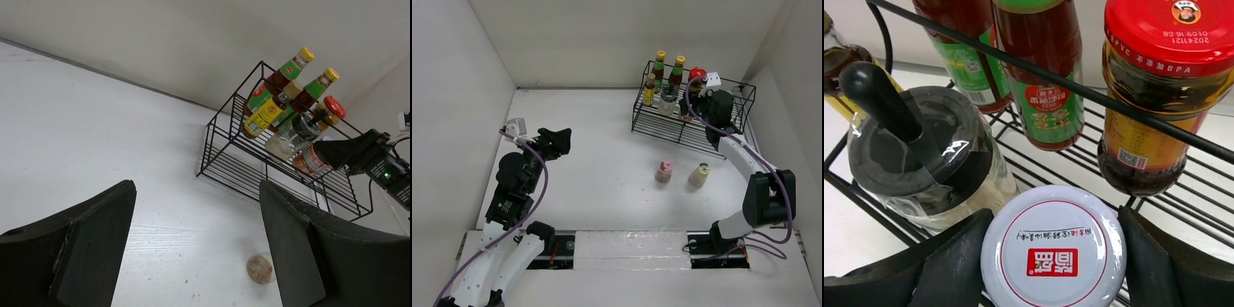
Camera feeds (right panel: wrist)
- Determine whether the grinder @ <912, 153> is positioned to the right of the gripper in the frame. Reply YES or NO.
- NO
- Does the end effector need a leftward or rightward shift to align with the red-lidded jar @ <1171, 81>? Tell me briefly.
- Looks like right.
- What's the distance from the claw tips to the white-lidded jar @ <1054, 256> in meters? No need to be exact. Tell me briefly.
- About 0.03 meters straight-line.
